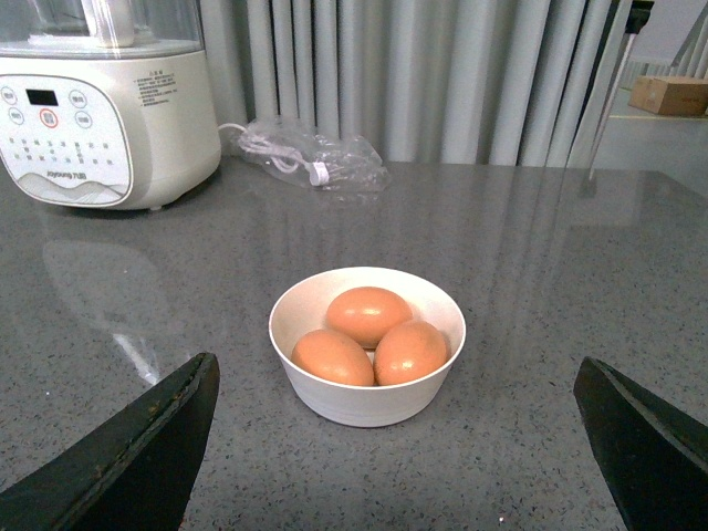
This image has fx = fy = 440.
Input: How far off is the white Joyoung appliance at [108, 121] from the hand's fingertips in cm? Just the number.
Output: 44.5
Input: What distance lies between the bowl at [299, 312] and the tips of the gripper in cm? Just the number.
Output: 19.9
Input: How far would my fingertips travel in a straight line to get to the egg at [412, 351] in cm? Just the number.
Output: 15.0
